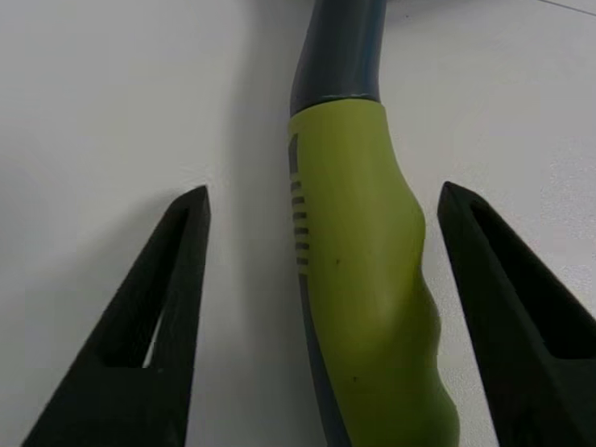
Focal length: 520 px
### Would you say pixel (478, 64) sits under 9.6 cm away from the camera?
no

